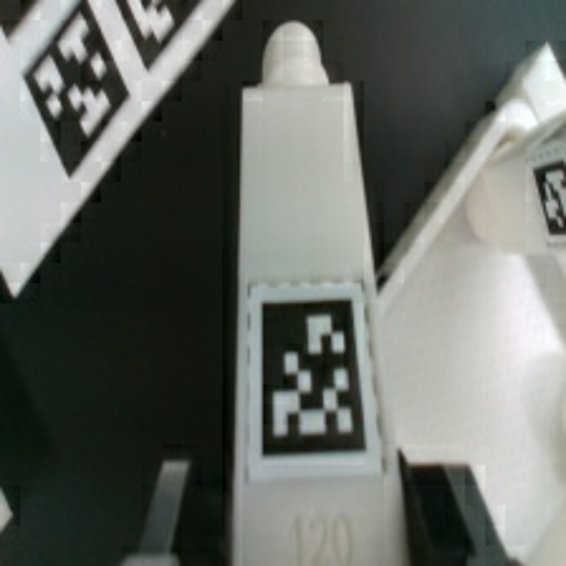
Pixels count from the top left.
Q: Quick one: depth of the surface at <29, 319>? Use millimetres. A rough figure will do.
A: about 254 mm
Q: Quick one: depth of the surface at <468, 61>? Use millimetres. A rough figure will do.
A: about 267 mm
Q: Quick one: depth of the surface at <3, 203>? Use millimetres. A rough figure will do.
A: about 256 mm
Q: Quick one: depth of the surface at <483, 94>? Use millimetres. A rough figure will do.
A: about 267 mm
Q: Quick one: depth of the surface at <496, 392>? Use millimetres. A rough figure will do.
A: about 260 mm
